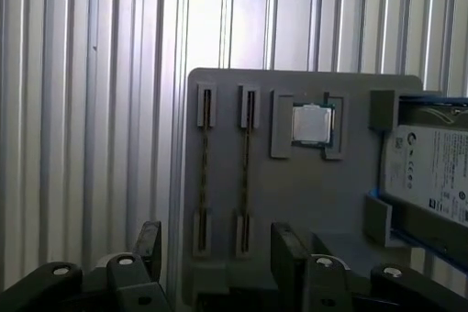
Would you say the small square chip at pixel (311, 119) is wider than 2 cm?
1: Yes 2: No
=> 1
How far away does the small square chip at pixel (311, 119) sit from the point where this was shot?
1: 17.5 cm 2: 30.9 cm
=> 2
